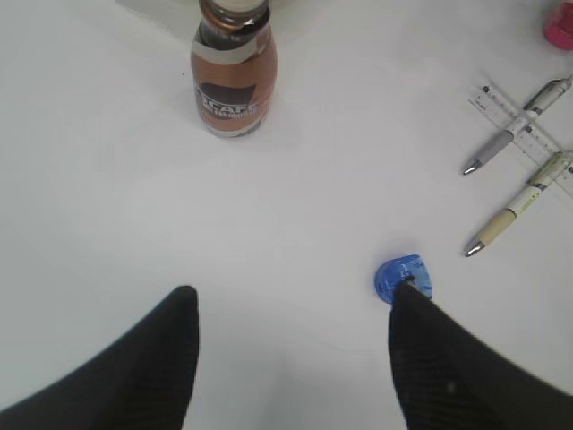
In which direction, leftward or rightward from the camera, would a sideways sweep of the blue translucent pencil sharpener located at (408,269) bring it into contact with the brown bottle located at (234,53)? Leftward
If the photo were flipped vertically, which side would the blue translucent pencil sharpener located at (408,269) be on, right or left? Right
